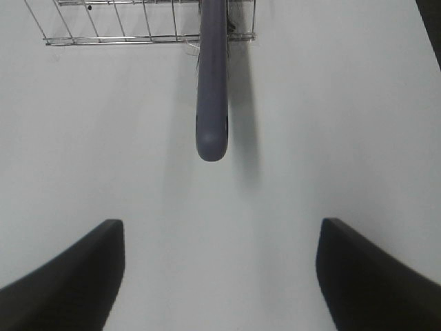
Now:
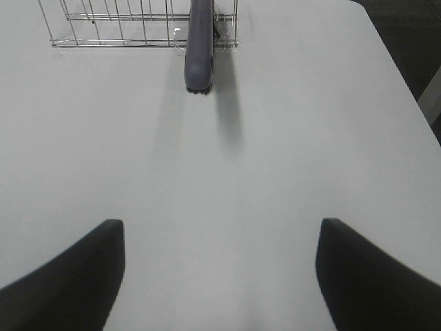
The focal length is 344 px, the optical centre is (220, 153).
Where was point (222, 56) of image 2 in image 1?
[238, 54]
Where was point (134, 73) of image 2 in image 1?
[139, 81]
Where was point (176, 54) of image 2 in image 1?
[185, 52]
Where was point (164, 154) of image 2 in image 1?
[176, 190]
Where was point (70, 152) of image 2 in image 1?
[78, 190]
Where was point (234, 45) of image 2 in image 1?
[251, 39]
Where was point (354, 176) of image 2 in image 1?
[380, 217]
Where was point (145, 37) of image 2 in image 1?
[148, 31]
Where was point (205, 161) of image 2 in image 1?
[220, 198]
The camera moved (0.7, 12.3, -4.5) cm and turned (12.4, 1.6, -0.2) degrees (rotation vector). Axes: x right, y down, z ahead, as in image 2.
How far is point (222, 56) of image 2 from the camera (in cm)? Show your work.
Match in image 1: (238, 54)
Lens distortion: small
Corrected for the turn = (238, 54) rotated by (-12.4, -1.6, 0.2) degrees = (228, 131)
Disparity in y = 131 - 56 = 75 px
Pixels from centre = 131 - 153 = -22 px
Depth = (focal length × move down - pixels from centre × move ahead) / disparity = (344 × 12.3 - (-22) × (-4.5)) / 75 = (4231.2 - 99) / 75 = 4132.2 / 75 = 55.1 cm
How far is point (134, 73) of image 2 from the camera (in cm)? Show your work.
Match in image 1: (139, 81)
Lens distortion: small
Corrected for the turn = (139, 81) rotated by (-12.4, -1.6, 0.2) degrees = (131, 156)
Disparity in y = 156 - 73 = 83 px
Pixels from centre = 156 - 153 = 3 px
Depth = (focal length × move down - pixels from centre × move ahead) / disparity = (344 × 12.3 - 3 × (-4.5)) / 83 = (4231.2 - (-13.5)) / 83 = 4244.7 / 83 = 51.1 cm
